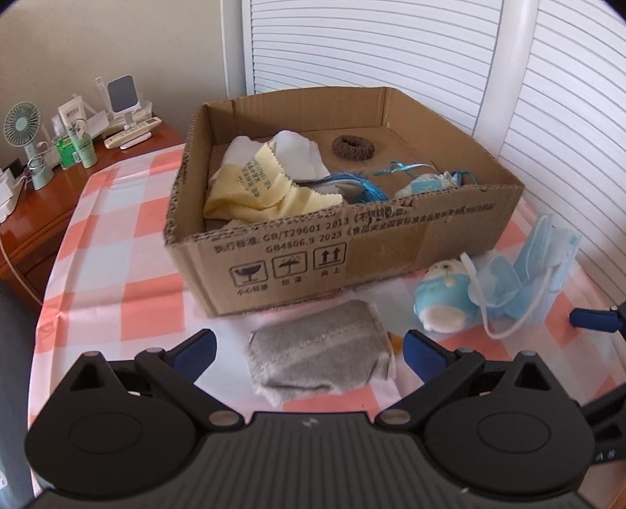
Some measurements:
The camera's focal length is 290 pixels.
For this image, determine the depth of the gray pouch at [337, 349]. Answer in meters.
0.162 meters.
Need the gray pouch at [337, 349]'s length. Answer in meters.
0.086 meters.
